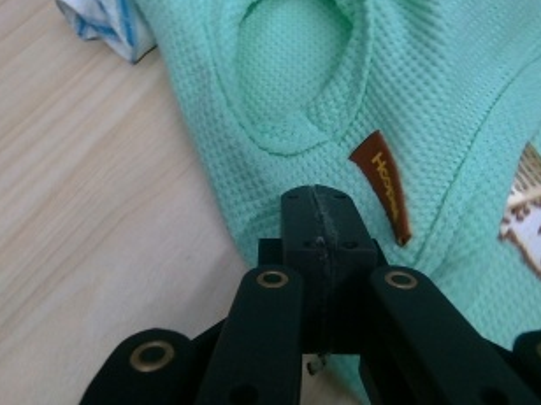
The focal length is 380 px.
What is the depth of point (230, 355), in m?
0.05
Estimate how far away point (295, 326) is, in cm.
5.9
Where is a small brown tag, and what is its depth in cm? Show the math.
Location: (383, 183)
Endpoints: (364, 142), (410, 235)
Apparent span = √((410 - 364)² + (235 - 142)²) = 104 px
Actual span ≈ 2.7 cm
Depth = focal length × actual span / apparent span = 380 × 2.7 / 104 = 9.9 cm
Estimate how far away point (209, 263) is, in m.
0.11
